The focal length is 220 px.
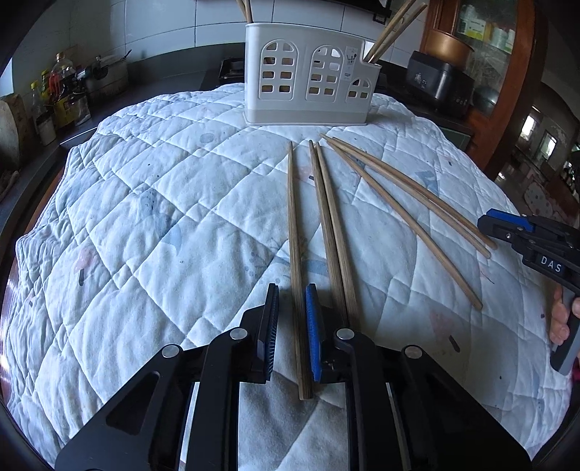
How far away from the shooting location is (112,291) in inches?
4.40

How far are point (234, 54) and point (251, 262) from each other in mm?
998

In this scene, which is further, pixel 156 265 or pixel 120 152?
pixel 120 152

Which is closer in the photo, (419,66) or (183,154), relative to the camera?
(183,154)

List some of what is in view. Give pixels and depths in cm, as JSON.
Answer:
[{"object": "white holder", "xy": [309, 73], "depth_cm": 23.0}, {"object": "quilted cloth", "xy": [152, 203], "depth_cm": 16.6}]

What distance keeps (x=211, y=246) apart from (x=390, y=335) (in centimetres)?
12.9

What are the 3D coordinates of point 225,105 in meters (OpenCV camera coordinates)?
(-0.113, -0.218, 0.322)

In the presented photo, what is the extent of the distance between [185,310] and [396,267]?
0.144m

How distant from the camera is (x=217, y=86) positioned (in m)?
0.494

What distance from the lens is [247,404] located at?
0.279 feet

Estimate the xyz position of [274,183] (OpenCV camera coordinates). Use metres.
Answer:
(-0.016, -0.045, 0.194)

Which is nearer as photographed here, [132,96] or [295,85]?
[295,85]

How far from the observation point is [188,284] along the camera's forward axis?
125 mm

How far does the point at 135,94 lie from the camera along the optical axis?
512 millimetres

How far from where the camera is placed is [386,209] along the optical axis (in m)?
0.189

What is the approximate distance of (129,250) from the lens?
0.441ft

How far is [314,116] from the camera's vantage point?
0.284 meters

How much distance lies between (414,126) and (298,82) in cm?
27.4
